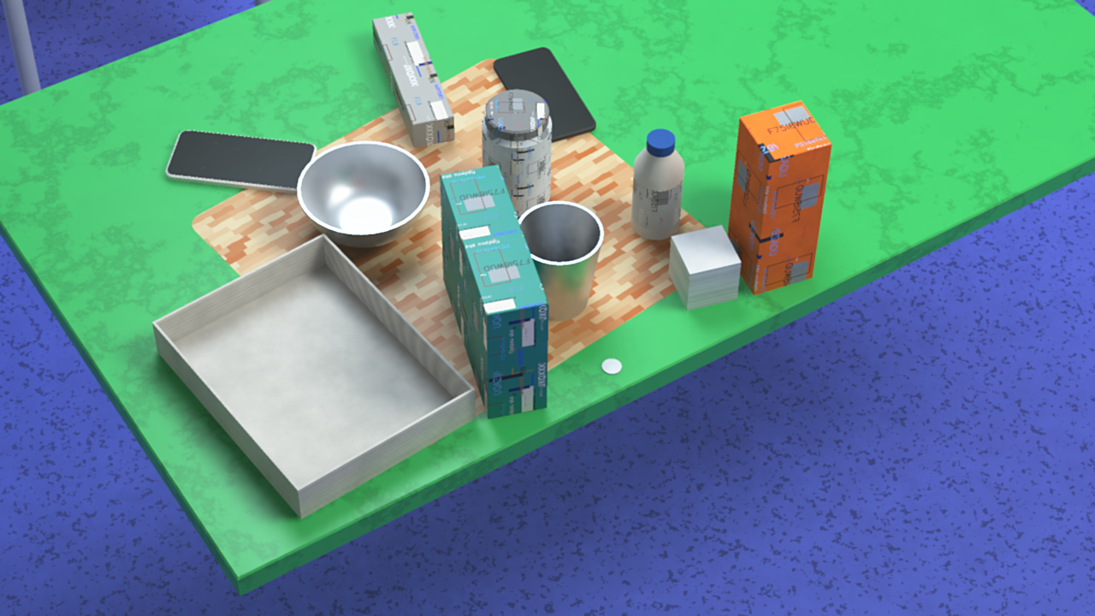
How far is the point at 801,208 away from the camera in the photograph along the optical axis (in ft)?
7.415

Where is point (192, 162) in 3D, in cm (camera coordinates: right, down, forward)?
(-39.2, -16.1, 244.7)

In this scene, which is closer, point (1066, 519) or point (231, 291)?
point (231, 291)

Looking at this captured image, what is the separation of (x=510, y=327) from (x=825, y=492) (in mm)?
1052

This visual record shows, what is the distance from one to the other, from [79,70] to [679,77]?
140.3 cm

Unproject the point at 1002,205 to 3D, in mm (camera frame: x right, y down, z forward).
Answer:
(500, -113, 2439)

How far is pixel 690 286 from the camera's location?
7.518ft

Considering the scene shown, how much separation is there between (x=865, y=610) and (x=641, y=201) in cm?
83.3

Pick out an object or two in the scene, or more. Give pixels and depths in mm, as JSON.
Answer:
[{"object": "cube", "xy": [704, 268], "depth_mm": 2283}, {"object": "phone", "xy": [551, 86], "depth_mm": 2537}]

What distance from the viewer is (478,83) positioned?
8.373ft

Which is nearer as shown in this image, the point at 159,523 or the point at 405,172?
the point at 405,172

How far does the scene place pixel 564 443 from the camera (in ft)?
10.202

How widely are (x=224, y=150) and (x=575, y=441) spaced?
0.845 m

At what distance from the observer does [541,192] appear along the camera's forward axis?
2389 mm

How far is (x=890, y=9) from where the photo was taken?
8.691 ft

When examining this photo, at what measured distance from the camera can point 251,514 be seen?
7.005 ft

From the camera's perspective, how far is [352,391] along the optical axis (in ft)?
7.335

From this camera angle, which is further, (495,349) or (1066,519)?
(1066,519)
